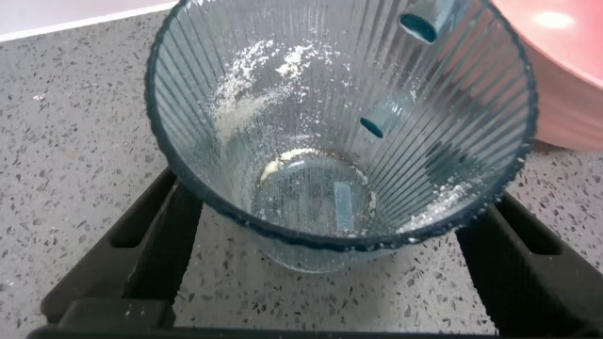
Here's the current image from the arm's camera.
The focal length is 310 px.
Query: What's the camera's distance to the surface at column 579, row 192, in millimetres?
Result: ~168 mm
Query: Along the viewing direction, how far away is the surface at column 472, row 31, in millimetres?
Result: ~81 mm
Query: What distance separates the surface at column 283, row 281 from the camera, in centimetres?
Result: ~14.9 cm
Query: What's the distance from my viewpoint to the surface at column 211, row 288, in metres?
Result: ~0.148 m
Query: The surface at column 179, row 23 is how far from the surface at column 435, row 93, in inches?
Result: ~3.1 in
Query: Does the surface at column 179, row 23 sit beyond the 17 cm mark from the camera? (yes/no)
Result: No
